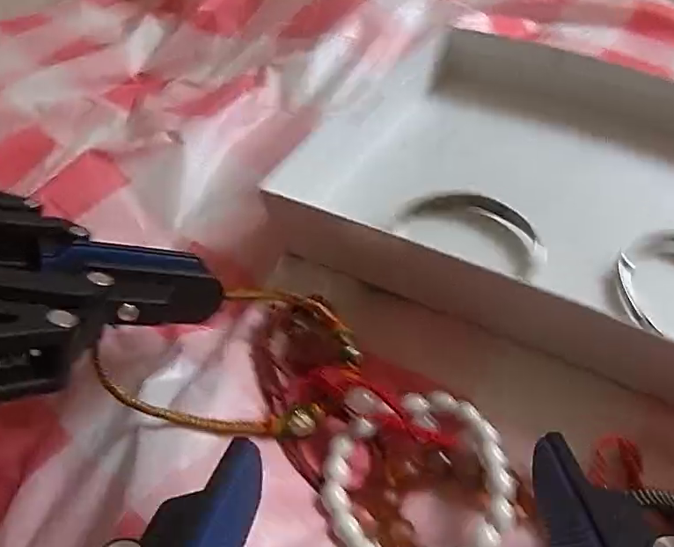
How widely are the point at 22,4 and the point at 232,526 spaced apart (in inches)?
28.60

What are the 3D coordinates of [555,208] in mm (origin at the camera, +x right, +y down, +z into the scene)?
(101, -31, 237)

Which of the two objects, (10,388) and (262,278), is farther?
(262,278)

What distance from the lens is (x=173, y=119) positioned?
1.004 ft

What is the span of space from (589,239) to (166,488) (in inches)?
7.68

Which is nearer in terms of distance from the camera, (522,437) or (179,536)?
(179,536)

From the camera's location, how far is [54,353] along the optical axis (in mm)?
115

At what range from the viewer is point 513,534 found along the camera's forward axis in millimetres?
145

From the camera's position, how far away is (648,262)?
207mm

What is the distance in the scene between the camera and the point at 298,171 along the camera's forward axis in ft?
0.78

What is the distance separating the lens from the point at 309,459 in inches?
6.50

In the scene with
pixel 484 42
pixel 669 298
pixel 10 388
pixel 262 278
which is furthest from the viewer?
pixel 484 42

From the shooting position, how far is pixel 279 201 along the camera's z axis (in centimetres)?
21.7

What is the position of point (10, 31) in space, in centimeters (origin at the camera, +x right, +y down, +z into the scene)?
(-33.6, -24.8, 43.5)

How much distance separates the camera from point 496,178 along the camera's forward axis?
0.26 m

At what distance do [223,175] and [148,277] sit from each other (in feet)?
0.46

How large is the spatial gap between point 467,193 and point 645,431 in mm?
129
